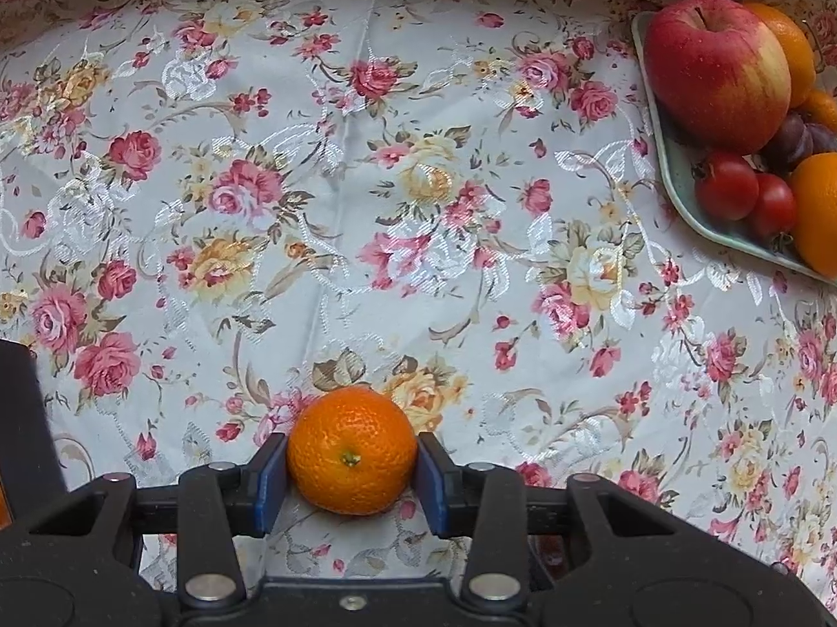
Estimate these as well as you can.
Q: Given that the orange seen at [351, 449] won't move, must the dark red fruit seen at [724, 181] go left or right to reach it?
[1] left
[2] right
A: [1]
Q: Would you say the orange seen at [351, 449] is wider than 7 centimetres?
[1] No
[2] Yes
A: [1]
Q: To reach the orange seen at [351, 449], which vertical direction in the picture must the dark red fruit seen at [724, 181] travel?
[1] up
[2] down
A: [2]
